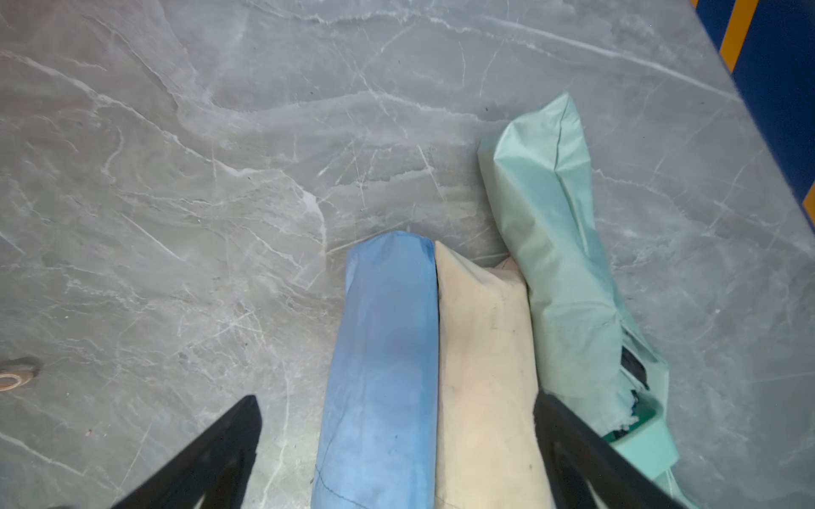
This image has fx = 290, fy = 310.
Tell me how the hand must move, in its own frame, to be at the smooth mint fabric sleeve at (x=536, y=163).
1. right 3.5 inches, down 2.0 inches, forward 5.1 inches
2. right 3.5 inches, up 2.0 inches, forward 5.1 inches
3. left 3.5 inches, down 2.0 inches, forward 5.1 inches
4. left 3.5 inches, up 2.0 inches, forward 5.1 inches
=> 2
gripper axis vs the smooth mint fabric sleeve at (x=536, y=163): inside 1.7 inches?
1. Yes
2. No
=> 2
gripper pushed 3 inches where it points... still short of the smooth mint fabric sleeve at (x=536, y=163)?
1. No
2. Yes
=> 2
